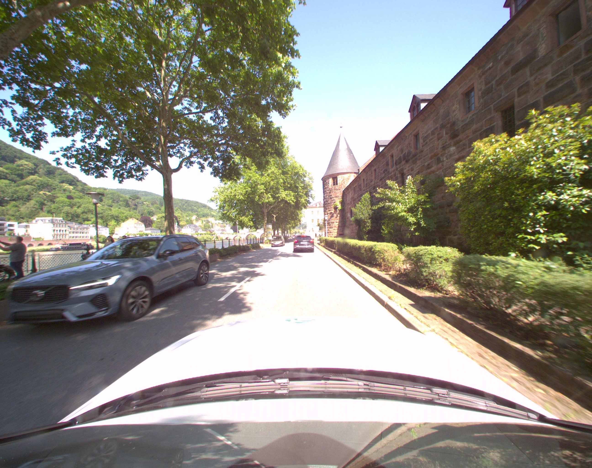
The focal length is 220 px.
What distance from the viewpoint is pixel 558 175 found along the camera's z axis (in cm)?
540

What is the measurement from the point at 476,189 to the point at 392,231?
8281 millimetres

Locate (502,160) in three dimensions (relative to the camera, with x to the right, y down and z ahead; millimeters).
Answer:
(5680, -2001, 6217)

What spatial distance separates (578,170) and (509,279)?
5.39m

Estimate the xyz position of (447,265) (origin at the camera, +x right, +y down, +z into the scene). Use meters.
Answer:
(2.47, 0.55, 3.70)

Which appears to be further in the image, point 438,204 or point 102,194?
point 438,204

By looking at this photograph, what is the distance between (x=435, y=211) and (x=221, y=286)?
12.6 m

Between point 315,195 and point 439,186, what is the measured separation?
102ft

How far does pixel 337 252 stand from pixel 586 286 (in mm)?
12189

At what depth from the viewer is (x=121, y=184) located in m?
18.5

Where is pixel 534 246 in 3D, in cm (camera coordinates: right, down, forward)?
(610, 37, 578)

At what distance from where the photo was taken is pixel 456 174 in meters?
8.85

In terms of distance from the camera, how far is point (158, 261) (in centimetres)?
499

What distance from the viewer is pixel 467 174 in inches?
304

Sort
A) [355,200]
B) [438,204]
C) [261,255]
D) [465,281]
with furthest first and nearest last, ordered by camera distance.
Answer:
1. [355,200]
2. [261,255]
3. [438,204]
4. [465,281]

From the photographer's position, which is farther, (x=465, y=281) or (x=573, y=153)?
(x=573, y=153)

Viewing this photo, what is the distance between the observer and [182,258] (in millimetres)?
5923

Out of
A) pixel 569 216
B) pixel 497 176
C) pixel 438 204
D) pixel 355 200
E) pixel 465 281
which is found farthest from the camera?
pixel 355 200

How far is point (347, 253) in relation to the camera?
478 inches

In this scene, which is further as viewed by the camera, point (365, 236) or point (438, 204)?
point (365, 236)

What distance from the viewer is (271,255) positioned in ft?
54.6

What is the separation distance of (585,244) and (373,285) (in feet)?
16.8

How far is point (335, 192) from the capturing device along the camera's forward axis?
127ft
